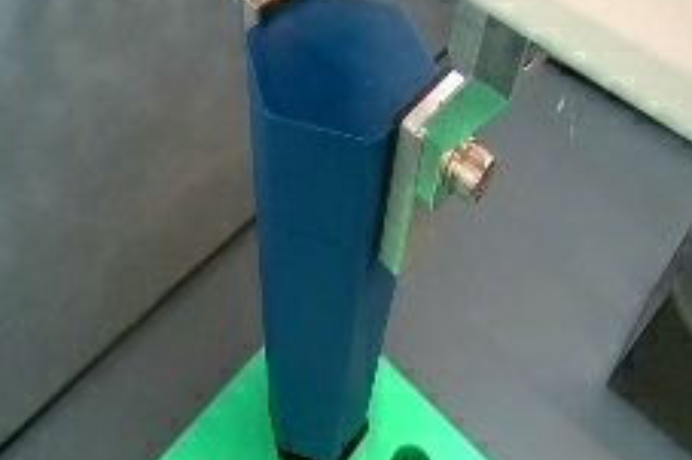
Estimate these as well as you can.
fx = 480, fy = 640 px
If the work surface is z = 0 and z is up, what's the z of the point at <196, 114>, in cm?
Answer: 6.0 centimeters.
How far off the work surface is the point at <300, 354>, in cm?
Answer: 13.4 centimeters.
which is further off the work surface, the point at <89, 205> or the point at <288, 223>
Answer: The point at <288, 223>.
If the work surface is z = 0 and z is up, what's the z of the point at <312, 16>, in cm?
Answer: 20.8 centimeters.
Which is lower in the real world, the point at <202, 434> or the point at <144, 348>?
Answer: The point at <144, 348>.
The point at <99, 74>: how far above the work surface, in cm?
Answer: 9.6 centimeters.
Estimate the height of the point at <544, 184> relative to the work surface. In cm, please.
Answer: 0.0 centimeters.
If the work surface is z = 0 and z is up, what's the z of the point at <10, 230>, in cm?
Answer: 6.6 centimeters.
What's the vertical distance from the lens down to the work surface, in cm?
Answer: 27.3 centimeters.
